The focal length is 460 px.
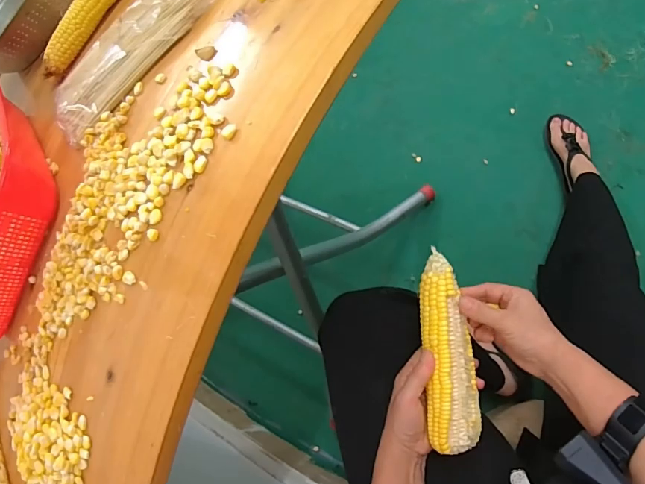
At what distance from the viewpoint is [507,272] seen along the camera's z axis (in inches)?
36.05

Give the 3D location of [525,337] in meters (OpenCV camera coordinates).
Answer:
(0.183, 0.085, 0.381)

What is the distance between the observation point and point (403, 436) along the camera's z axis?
1.318 ft

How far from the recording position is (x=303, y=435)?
0.995 meters

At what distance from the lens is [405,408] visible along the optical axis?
0.400 metres

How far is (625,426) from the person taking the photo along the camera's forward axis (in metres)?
0.287

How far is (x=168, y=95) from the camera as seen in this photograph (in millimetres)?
370

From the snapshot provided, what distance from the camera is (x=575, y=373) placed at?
0.342 meters

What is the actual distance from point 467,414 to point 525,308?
4.64 inches

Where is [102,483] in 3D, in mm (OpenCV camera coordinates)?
(-197, 185, 314)

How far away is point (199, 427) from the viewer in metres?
0.867

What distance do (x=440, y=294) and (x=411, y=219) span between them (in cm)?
62.5

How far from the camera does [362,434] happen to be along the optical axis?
1.634 feet

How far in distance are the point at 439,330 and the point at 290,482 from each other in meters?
0.589

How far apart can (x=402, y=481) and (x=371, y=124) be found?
2.932ft

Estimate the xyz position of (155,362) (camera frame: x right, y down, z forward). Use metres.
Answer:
(-0.123, 0.080, 0.307)
